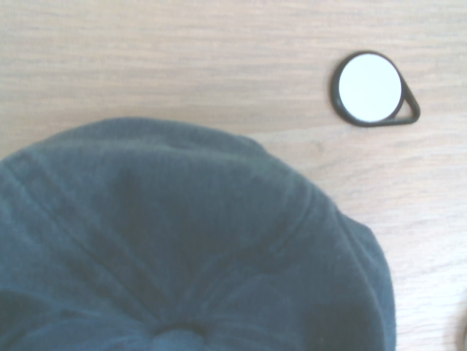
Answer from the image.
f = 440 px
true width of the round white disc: 2.9 centimeters
